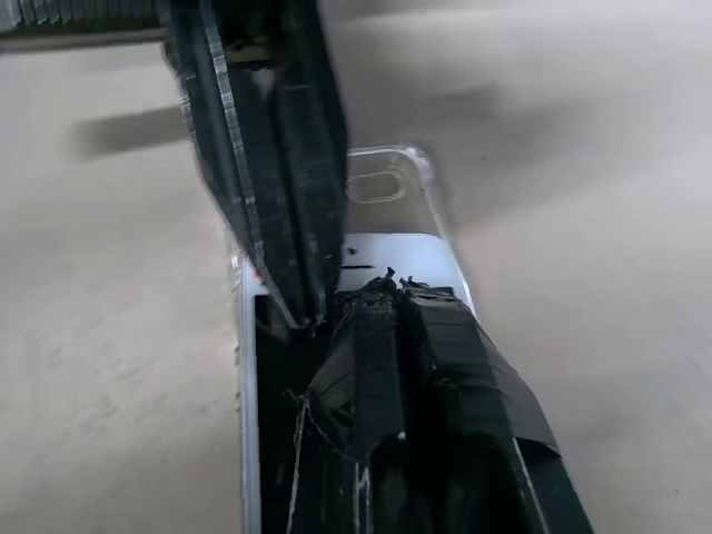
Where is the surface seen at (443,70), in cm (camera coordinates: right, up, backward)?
(3.1, 6.5, -14.5)

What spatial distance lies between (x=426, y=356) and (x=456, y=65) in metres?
0.118

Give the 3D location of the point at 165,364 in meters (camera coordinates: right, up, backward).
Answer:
(-0.044, -0.023, -0.104)

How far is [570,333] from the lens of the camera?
0.382ft

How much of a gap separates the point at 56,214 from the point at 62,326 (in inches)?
1.20

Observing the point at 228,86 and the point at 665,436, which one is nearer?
the point at 228,86

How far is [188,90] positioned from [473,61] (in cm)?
10.4

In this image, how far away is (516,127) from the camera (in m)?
0.141

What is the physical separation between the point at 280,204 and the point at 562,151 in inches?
3.91

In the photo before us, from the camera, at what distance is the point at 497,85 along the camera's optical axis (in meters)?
0.146

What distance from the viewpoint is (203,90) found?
84mm

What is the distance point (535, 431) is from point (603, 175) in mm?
108

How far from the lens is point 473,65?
5.82 inches

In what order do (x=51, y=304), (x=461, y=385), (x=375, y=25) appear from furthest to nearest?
(x=375, y=25) > (x=51, y=304) > (x=461, y=385)

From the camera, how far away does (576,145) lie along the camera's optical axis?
0.140m

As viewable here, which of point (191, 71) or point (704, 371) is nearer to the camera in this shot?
point (191, 71)

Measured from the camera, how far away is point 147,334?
10.6cm

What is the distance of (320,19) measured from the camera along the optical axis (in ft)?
0.298

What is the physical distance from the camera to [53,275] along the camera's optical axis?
108 mm

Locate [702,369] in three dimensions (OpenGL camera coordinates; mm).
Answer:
(95, -28, -117)

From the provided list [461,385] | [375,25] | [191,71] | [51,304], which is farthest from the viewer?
[375,25]

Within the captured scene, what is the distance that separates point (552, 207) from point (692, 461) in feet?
0.242
